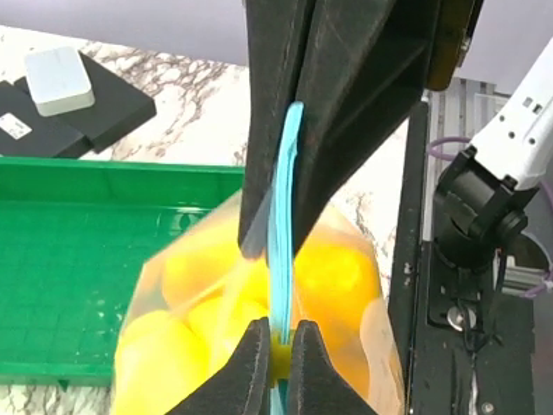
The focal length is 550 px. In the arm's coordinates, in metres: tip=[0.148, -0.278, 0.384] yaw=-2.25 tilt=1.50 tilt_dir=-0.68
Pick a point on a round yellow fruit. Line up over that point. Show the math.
Round yellow fruit: pixel (220, 320)
Spot straight below the gripper: (286, 334)
Error right in the picture ≈ -0.021 m
Error up in the picture ≈ 0.019 m
Picture right, in the arm's axes = (cos(yaw), sin(yaw)) = (cos(-2.25), sin(-2.25)) = (-0.628, -0.778)
Picture up, in the arm's axes = (-sin(yaw), cos(yaw)) = (0.778, -0.628)
Move = error right × picture right + error up × picture up = -0.021 × (-0.628, -0.778) + 0.019 × (0.778, -0.628) = (0.028, 0.004) m
Goal = tip + move = (0.148, -0.278) + (0.028, 0.004) = (0.176, -0.274) m
Distance to move = √(0.028² + 0.004²) = 0.028 m
Lined up before the move (within 0.02 m)? 0.028 ≥ 0.02, so no
